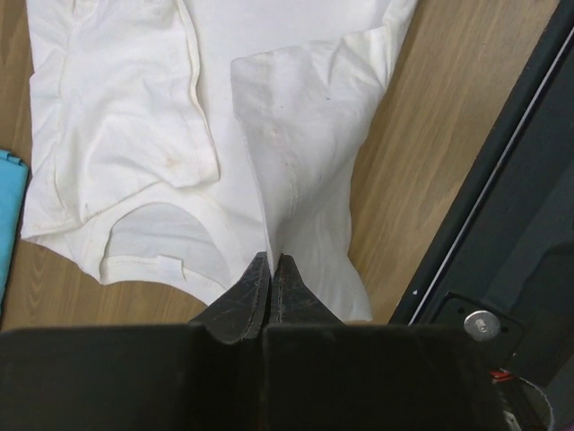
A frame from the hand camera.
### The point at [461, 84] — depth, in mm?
276 millimeters

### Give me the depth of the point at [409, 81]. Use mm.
284 millimeters

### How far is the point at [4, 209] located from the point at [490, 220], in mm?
496 millimeters

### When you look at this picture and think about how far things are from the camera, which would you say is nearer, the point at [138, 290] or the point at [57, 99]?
The point at [57, 99]

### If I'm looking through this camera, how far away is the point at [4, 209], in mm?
387 millimeters

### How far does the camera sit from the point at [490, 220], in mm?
295 millimeters

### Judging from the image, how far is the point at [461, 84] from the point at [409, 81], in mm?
40 millimeters

